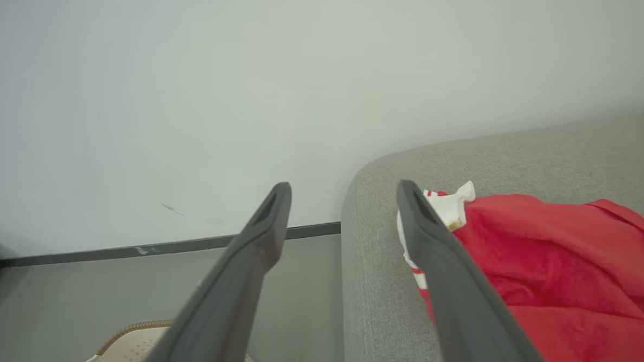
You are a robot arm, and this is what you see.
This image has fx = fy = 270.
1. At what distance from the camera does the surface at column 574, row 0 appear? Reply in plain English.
That's 0.353 meters.
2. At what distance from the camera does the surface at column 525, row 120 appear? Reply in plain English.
That's 0.486 meters.
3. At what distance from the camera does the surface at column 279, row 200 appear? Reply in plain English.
That's 0.097 meters.
